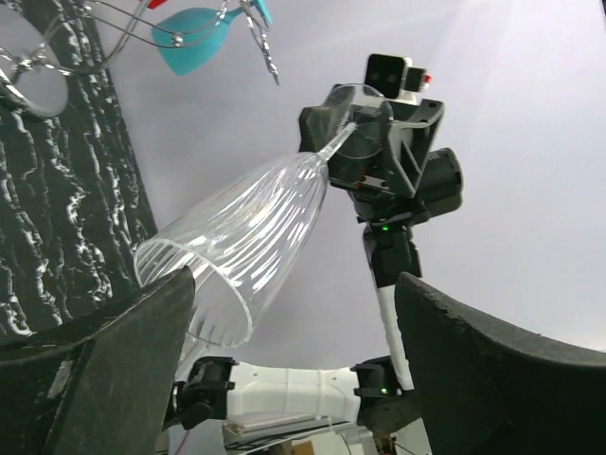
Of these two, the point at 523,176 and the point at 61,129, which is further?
the point at 523,176

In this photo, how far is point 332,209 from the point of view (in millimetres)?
789

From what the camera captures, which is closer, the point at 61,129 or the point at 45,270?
the point at 45,270

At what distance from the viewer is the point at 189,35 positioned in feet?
1.747

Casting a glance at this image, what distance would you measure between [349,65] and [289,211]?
0.698 metres

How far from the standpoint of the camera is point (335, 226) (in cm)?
79.3

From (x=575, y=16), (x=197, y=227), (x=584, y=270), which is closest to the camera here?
(x=197, y=227)

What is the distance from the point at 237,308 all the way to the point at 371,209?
1.008 ft

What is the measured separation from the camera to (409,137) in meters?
0.315

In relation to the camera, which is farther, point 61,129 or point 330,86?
point 330,86

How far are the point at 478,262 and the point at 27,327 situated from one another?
2.544ft

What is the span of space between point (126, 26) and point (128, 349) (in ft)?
2.932

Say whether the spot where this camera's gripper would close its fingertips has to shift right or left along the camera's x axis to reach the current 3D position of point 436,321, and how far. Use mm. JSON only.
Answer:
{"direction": "right", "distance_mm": 37}

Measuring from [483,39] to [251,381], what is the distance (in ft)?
2.460

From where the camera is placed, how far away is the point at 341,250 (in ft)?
2.618

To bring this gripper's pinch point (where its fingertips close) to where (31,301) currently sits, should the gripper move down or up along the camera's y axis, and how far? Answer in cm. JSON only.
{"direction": "down", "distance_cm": 6.4}

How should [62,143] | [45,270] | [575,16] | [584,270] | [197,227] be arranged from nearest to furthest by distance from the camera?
[197,227] < [45,270] < [62,143] < [575,16] < [584,270]

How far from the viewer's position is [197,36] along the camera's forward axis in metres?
0.536

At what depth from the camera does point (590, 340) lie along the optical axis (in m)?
0.787

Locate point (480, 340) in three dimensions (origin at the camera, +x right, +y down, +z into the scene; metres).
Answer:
(0.038, 0.023, 0.077)

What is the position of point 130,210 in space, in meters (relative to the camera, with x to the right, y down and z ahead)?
(-0.308, -0.035, 0.686)

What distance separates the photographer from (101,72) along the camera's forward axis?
2.322ft

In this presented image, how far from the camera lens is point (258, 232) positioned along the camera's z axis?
5.56 inches

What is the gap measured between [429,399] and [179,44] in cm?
57.4

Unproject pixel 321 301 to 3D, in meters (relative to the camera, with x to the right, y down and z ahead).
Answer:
(0.055, 0.158, 0.816)

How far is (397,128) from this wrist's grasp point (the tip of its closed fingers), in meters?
0.171

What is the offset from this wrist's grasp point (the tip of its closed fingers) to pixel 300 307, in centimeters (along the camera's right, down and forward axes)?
(1.1, 15.3, 67.3)
